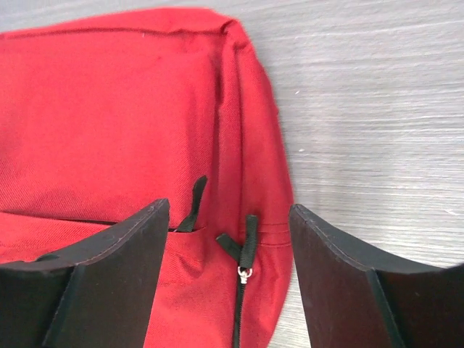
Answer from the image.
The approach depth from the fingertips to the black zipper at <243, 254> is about 1.8 centimetres.
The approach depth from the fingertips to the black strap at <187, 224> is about 2.2 centimetres.
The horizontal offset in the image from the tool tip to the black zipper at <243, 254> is 1.2 centimetres to the right.
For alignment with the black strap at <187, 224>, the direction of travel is left.
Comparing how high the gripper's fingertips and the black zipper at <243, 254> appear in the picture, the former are higher.
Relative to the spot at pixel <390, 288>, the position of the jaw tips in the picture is higher.
